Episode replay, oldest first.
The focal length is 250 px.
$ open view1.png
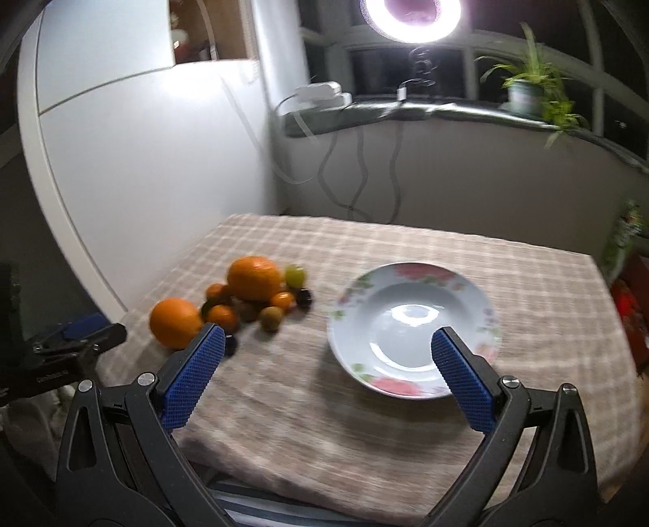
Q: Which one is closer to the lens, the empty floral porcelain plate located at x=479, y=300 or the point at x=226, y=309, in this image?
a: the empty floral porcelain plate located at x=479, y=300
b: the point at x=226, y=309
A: a
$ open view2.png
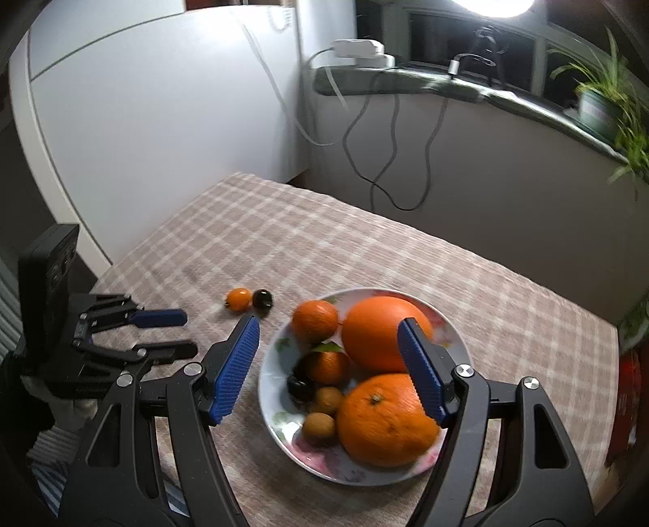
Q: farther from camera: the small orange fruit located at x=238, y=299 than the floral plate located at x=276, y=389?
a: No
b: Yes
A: b
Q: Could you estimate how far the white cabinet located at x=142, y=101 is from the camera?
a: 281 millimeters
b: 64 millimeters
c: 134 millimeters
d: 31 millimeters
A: a
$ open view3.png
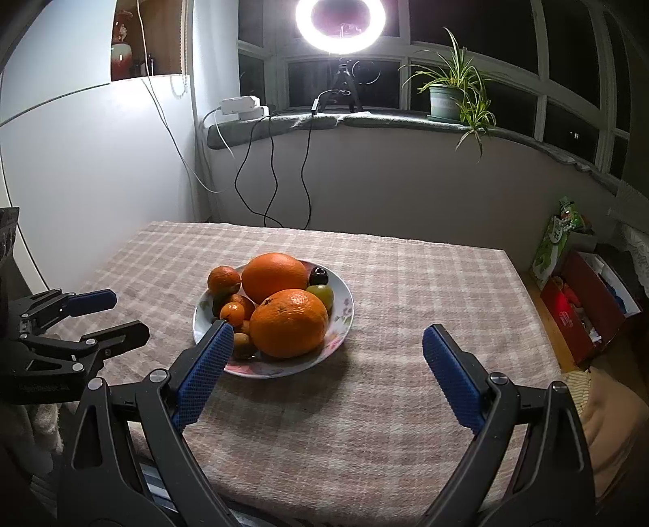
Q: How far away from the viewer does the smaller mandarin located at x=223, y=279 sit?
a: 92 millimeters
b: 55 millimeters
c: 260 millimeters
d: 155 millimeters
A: c
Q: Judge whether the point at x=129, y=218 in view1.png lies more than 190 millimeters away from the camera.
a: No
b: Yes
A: b
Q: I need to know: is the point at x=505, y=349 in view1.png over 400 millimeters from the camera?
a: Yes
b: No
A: b
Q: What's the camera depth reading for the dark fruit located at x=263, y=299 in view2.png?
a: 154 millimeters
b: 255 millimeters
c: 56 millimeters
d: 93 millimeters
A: b
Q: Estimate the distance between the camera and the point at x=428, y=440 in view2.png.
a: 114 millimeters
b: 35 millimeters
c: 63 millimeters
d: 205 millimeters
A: a
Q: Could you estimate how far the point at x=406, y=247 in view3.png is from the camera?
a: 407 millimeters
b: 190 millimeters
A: a
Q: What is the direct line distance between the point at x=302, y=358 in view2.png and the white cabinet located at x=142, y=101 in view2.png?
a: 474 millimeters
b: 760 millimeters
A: a
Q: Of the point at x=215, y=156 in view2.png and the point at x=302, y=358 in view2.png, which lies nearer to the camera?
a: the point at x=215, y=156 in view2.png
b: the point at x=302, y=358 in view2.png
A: b
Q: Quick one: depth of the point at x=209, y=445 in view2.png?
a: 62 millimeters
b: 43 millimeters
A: b
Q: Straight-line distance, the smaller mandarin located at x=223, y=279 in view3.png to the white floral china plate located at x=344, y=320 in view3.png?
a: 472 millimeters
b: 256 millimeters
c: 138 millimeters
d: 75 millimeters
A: c
